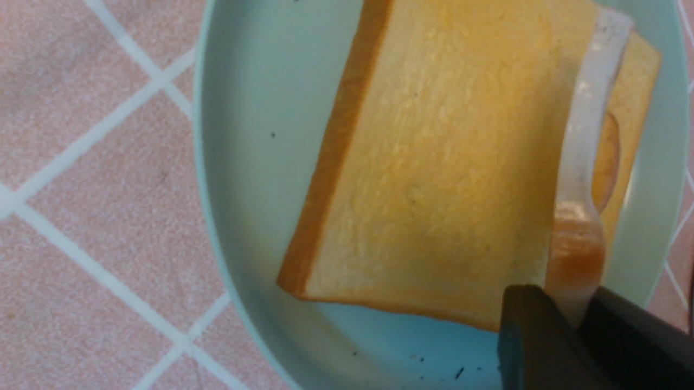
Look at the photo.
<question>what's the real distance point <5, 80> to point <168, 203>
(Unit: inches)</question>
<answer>roughly 1.6 inches</answer>
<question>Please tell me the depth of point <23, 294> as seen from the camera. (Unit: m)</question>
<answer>Roughly 0.106 meters from the viewpoint.</answer>
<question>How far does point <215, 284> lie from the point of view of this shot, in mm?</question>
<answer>Somewhere near 128 millimeters.</answer>
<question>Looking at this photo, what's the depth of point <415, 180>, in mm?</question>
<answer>127 millimeters.</answer>
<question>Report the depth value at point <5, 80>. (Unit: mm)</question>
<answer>Roughly 102 millimeters.</answer>
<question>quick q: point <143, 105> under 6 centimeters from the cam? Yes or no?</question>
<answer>no</answer>
